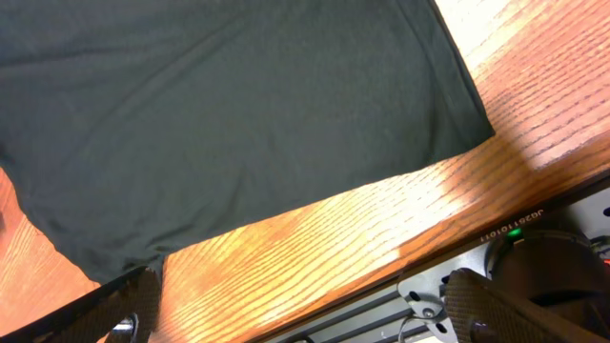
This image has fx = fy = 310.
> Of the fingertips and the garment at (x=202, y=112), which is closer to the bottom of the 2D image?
the fingertips
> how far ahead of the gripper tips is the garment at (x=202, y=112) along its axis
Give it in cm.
23
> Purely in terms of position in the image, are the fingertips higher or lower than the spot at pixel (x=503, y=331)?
higher
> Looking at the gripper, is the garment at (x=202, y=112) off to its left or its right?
left
